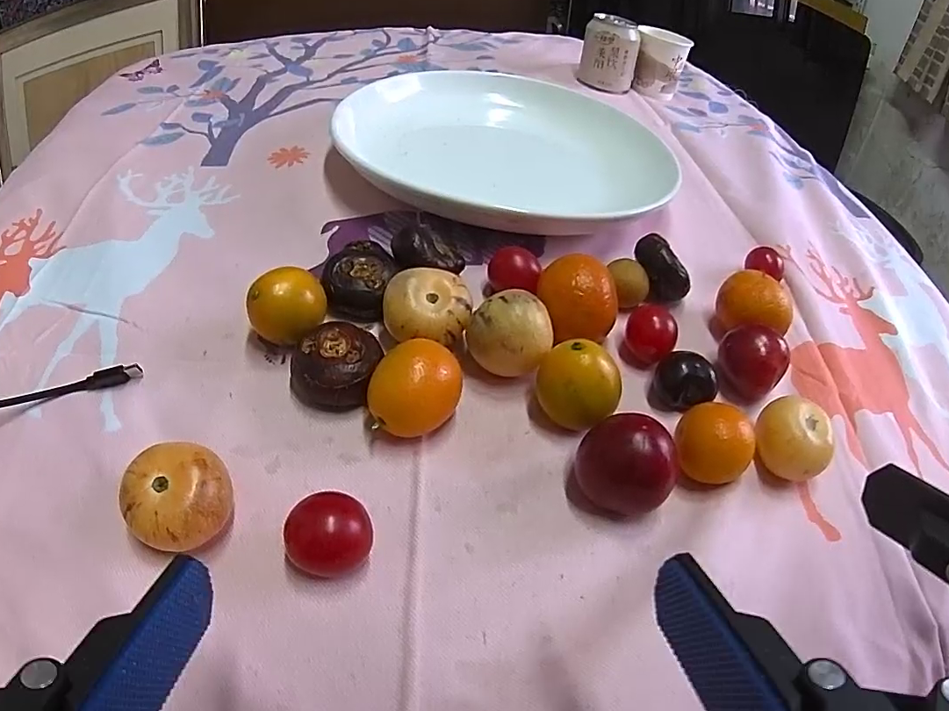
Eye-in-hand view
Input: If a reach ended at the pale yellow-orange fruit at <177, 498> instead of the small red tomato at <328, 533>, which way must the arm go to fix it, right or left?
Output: Right
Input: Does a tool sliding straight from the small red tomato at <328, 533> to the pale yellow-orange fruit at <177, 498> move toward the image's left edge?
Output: Yes
